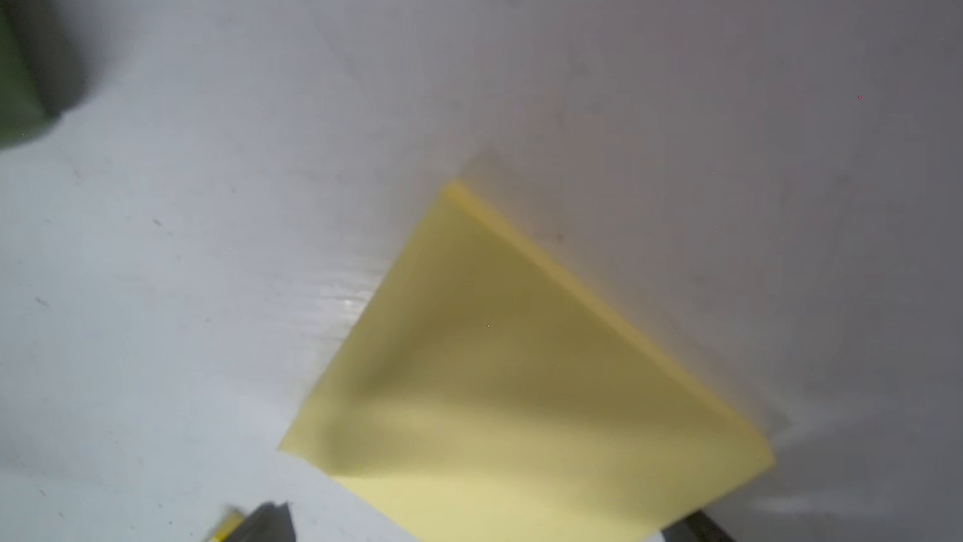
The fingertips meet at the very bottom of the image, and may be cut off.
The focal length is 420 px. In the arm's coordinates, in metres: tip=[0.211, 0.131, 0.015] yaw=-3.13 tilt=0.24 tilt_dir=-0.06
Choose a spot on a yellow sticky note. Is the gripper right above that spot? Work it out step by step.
Yellow sticky note: at (494, 411)
Going straight down, the gripper lands at: (477, 494)
Offset right in the image ≈ 0.004 m
Offset up in the image ≈ 0.025 m
Image right, in the arm's axes = (cos(yaw), sin(yaw)) = (cos(-3.13), sin(-3.13)) = (-1.000, -0.012)
Image up, in the arm's axes = (-sin(yaw), cos(yaw)) = (0.012, -1.000)
Move = offset right × image right + offset up × image up = 0.004 × (-1.000, -0.012) + 0.025 × (0.012, -1.000) = (-0.004, -0.025) m
Goal = tip + move = (0.211, 0.131) + (-0.004, -0.025) = (0.207, 0.106) m
Length of the move = √((-0.004)² + (-0.025)²) = 0.025 m
Lined up (within 0.02 m)? 0.025 ≥ 0.02, so no
